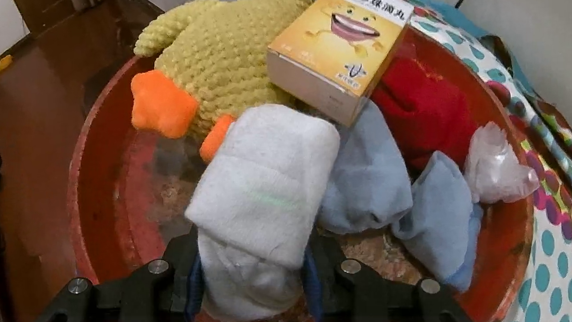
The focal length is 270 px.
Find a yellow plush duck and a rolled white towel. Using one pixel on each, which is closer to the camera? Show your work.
Yellow plush duck: at (226, 56), depth ≈ 14.8 cm
Rolled white towel: at (266, 194), depth ≈ 8.3 cm
Comparison: 8.3 < 14.8
Closer: rolled white towel
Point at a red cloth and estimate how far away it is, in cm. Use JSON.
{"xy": [426, 110], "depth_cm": 13.5}
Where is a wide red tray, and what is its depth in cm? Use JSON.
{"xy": [106, 199], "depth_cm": 16.9}
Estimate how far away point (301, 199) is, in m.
0.09
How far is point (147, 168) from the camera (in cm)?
19.2
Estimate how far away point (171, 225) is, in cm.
16.6
